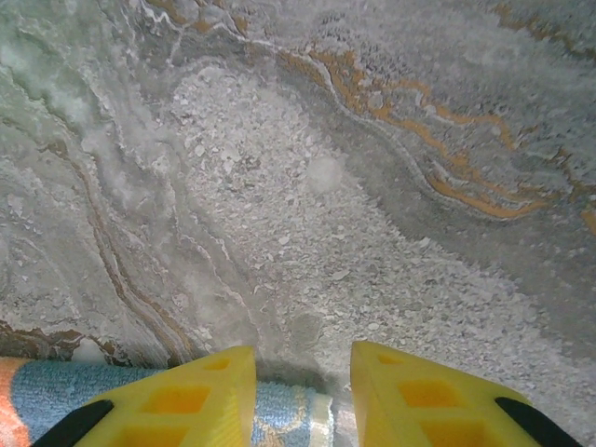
The towel seen at (40, 390): how far in front of the fingers, along the direction the hand points? Answer in cm. 2.9 cm.
In the wrist view, how should the gripper be shifted to sit in line with the towel seen at (40, 390)? Answer in cm. Left: 10.0 cm, then down: 4.5 cm.
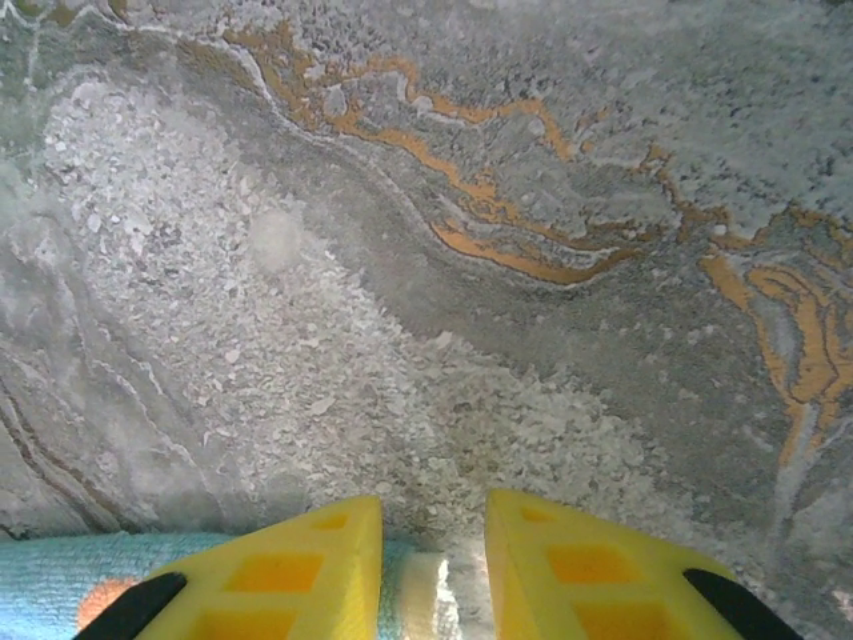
The light blue towel seen at (48, 574): how far in front of the fingers, along the direction the hand points? Answer in cm. 1.6 cm.
In the wrist view, how should the gripper be shifted to sit in line with the light blue towel seen at (48, 574)? Answer in cm. Left: 9.1 cm, then down: 3.4 cm.
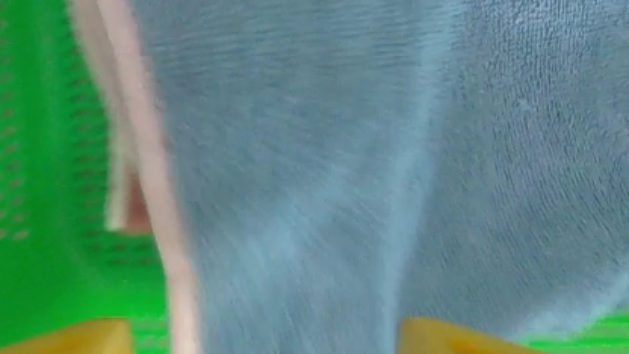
The towel seen at (445, 102): how far in front of the fingers, along the direction the hand points? Answer in cm. 11.0 cm.
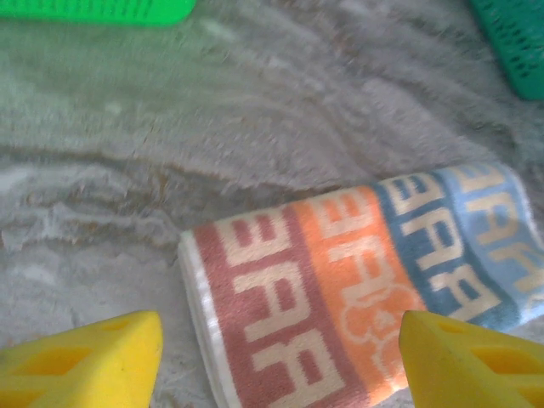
The green basket seen at (159, 14): how far in front of the fingers, along the direction the hand points? Answer in cm. 21.4 cm.
